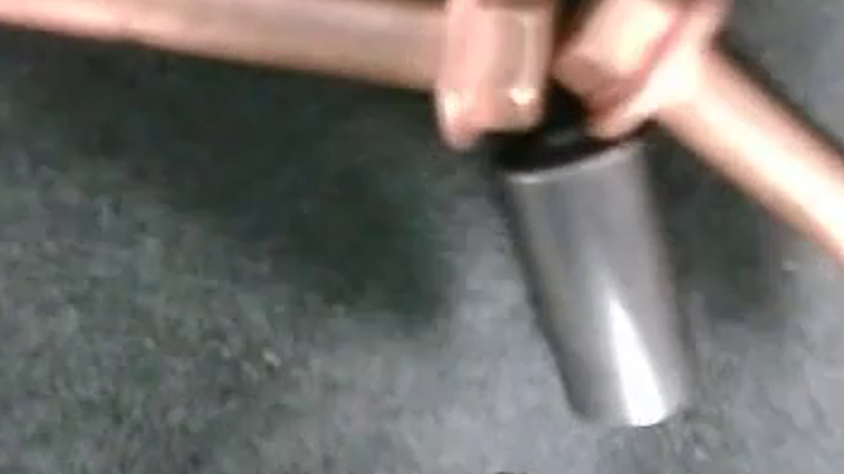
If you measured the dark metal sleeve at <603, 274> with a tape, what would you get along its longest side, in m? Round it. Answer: 0.04
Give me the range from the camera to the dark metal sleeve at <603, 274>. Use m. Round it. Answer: 0.13
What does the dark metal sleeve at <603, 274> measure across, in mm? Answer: 18
